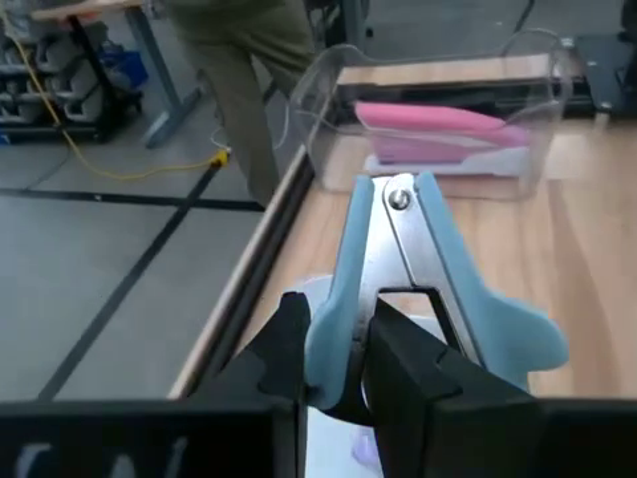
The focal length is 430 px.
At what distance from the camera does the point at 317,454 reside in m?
0.285

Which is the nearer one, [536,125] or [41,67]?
[536,125]

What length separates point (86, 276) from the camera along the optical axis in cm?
179.3

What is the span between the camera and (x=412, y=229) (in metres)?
0.099

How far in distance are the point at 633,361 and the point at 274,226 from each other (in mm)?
316

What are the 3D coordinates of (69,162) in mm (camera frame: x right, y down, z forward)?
(-1552, -476, 2592)

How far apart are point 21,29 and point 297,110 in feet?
8.722

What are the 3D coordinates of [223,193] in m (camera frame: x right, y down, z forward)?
(-0.463, -0.222, 2.073)

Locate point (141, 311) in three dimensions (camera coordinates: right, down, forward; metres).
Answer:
(-0.674, 0.275, 1.595)

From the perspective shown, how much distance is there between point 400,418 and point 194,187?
2.192 m

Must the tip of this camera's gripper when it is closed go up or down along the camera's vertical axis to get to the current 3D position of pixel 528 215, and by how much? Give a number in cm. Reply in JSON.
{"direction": "up", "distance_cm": 4.2}

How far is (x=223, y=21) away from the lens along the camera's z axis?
1.153 metres

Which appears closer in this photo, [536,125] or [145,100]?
[536,125]

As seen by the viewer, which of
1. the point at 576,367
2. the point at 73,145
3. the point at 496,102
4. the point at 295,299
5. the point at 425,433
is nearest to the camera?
the point at 425,433

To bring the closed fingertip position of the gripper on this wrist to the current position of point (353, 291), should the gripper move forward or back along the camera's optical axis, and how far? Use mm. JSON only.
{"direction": "back", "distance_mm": 20}

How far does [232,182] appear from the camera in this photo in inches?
83.73

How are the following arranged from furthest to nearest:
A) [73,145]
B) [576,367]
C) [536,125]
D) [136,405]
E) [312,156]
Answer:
1. [73,145]
2. [312,156]
3. [536,125]
4. [576,367]
5. [136,405]

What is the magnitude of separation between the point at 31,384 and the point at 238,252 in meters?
0.865

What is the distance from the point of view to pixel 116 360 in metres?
1.445

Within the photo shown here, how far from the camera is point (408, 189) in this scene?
106 mm

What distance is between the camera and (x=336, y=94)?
0.548 m

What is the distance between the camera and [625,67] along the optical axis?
52.5 centimetres

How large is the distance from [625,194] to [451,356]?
43.8 centimetres

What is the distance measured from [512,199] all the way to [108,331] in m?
1.528

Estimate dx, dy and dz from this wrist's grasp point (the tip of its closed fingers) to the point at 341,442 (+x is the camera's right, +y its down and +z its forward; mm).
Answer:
(11, 117, 178)

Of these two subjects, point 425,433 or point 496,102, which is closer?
point 425,433

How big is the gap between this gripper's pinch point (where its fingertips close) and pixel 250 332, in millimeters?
277
